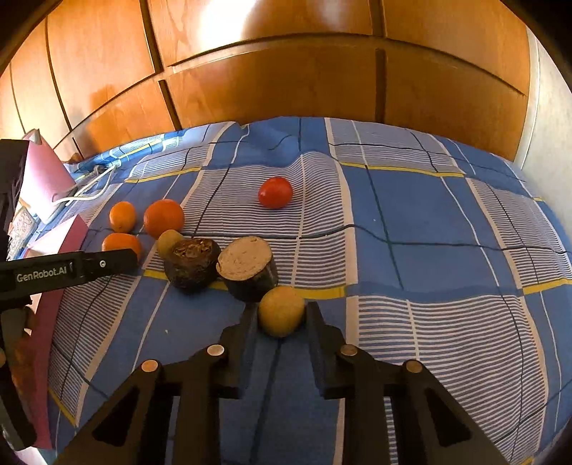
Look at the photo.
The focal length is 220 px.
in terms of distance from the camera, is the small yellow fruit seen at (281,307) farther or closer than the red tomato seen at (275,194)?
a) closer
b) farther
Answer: a
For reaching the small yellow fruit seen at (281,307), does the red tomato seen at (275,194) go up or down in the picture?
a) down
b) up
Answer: a
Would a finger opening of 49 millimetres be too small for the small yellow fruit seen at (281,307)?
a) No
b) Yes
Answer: a
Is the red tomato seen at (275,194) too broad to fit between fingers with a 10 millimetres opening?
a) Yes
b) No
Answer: a
